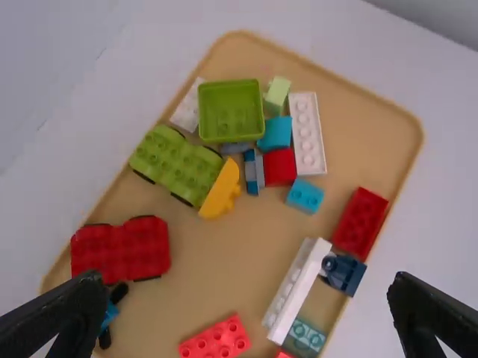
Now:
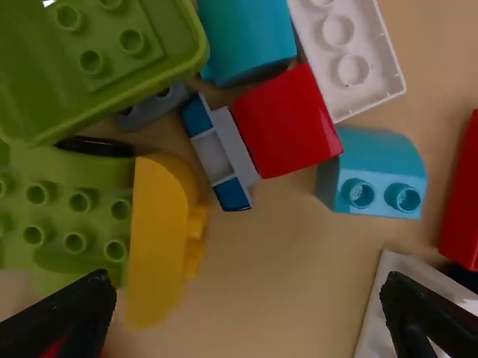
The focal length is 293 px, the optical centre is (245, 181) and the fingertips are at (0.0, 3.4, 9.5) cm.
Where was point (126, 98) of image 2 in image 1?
[229, 138]
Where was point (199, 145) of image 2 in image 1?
[247, 165]
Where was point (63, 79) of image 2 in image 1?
[213, 128]
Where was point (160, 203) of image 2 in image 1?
[230, 173]
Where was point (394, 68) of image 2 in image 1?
[324, 164]
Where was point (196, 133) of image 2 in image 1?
[248, 160]
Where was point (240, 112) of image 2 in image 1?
[266, 158]
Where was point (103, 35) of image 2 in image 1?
[231, 121]
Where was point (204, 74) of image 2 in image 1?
[257, 143]
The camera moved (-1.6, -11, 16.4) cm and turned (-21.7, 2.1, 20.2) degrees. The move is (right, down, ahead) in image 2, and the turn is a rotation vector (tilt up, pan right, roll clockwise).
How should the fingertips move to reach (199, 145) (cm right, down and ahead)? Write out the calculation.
Same point in image 1: (247, 165)
Lens distortion: small
Without the rotation = (247, 165) rotated by (21.7, -2.1, -20.2) degrees = (209, 50)
Disparity in y = 50 − 145 = -95 px
Pixels from centre = 50 − 181 = -131 px
Depth = (focal length × move down − pixels from centre × move ahead) ÷ disparity = (293 × (-11) − (-131) × 16.4) ÷ (-95) = (-3223 − (-2148.4)) ÷ (-95) = -1074.6 ÷ (-95) = 11.3 cm
Right of the camera = (x − centre x) × depth ÷ focal length = (199 − 245) × 11.3 ÷ 293 = -1.8 cm
Down from the camera = (y − centre y) × depth ÷ focal length = (145 − 181) × 11.3 ÷ 293 = -1.4 cm
Offset = (right, down, depth) − fingertips = (-1.8, -1.4, 11.3) − (0.0, 3.4, 9.5) = (-1.8, -4.8, 1.8) cm
If I closed now, would that point be between the fingertips? no
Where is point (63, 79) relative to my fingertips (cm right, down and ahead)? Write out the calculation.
Same point in image 1: (213, 128)
Lens distortion: small
Without the rotation = (213, 128) rotated by (21.7, -2.1, -20.2) degrees = (156, 20)
Disparity in x = 156 − 63 = 93 px
Pixels from centre = 156 − 245 = -89 px
Depth = (focal length × move right − pixels from centre × move ahead) ÷ disparity = (293 × (-1.6) − (-89) × 16.4) ÷ 93 = (-468.8 − (-1459.6)) ÷ 93 = 990.8 ÷ 93 = 10.7 cm
Right of the camera ≈ -6.8 cm
Down from the camera ≈ -3.8 cm
Offset = (right, down, depth) − fingertips = (-6.8, -3.8, 10.7) − (0.0, 3.4, 9.5) = (-6.8, -7.2, 1.2) cm
If I closed now, would that point be between the fingertips? no
